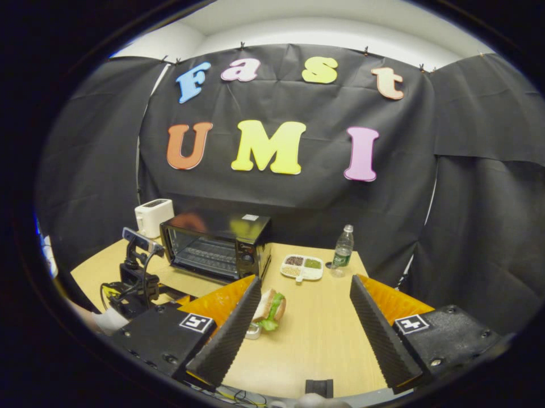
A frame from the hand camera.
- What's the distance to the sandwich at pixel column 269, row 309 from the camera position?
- 35.3 centimeters or so.
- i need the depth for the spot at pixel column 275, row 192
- The camera is 87.4 centimeters from the spot at pixel column 275, row 192.
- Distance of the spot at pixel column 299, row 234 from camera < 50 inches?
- yes
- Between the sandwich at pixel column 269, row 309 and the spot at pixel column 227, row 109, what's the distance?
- Approximately 100.4 centimeters.
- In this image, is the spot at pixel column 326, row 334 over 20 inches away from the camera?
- no
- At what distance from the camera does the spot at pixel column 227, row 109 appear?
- About 83.5 centimeters.
